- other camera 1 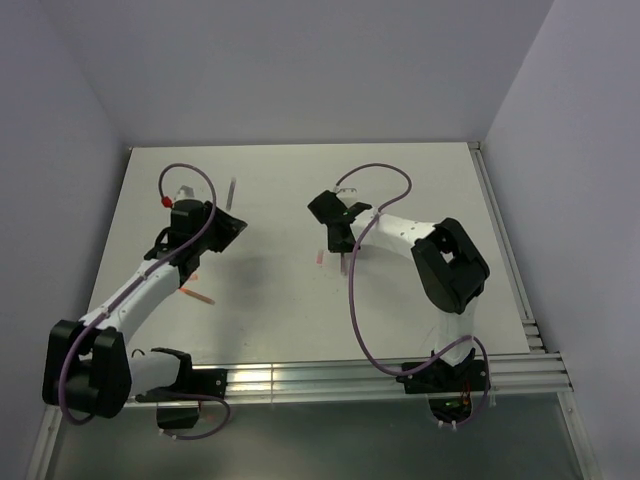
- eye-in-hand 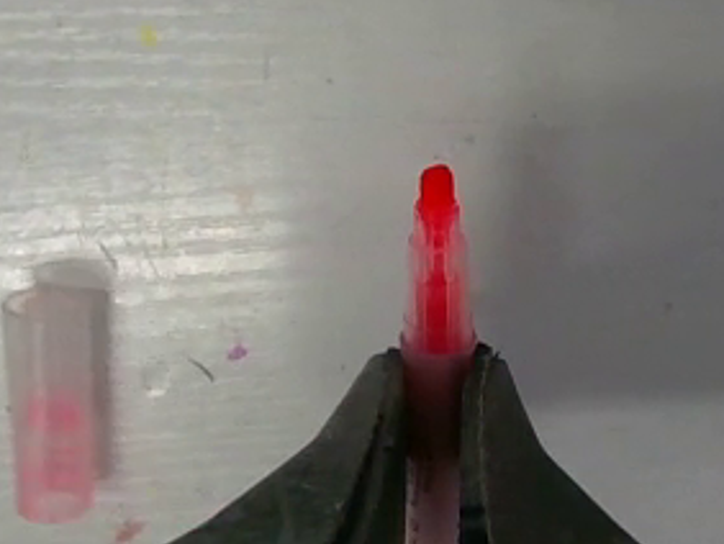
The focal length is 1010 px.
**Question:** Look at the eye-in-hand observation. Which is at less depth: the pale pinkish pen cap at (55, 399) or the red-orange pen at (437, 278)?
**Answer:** The red-orange pen.

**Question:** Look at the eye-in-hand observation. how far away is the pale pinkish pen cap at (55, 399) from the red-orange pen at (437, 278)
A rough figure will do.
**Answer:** 0.08 m.

